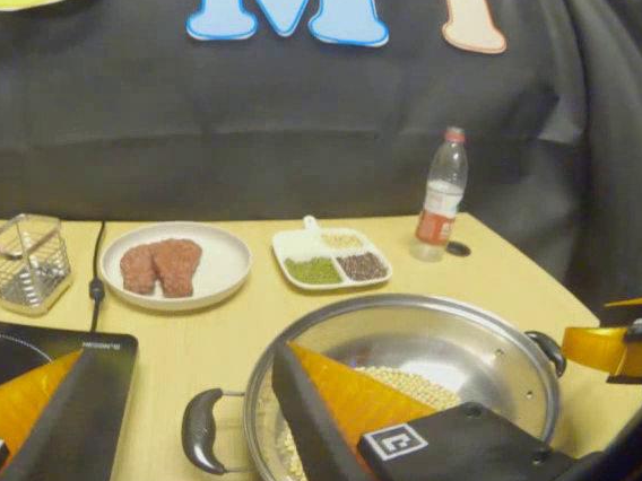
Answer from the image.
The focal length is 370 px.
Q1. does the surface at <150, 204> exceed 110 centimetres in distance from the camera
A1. No.

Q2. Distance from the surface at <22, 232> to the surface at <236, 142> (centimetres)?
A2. 38.7 centimetres.

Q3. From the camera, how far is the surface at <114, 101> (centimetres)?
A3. 47.5 centimetres.

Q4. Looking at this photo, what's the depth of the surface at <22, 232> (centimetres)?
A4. 36.5 centimetres.

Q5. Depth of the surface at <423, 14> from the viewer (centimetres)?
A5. 58.4 centimetres.

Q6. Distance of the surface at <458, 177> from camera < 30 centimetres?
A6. No.

